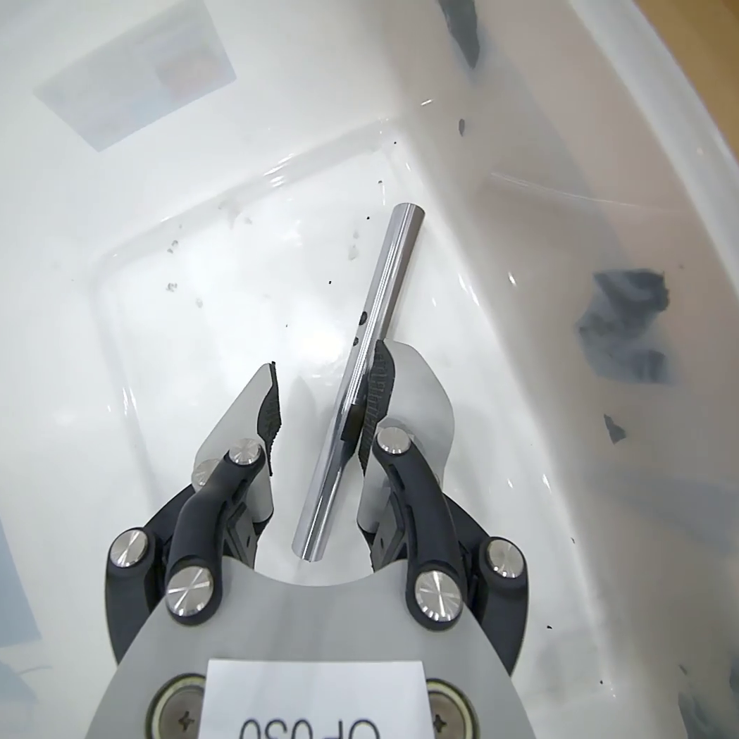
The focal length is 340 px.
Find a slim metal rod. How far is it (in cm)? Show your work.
Position in the image: (364, 337)
Endpoints: (306, 561), (413, 204)
Size in the image = √((413 - 306)² + (561 - 204)²) = 373 px
True size ≈ 15.8 cm
Distance from the camera = focal length × true size / size in the image = 340 × 15.8 / 373 = 14.4 cm
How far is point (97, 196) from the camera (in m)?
0.150
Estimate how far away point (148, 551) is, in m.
0.070
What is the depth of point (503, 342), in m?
0.137
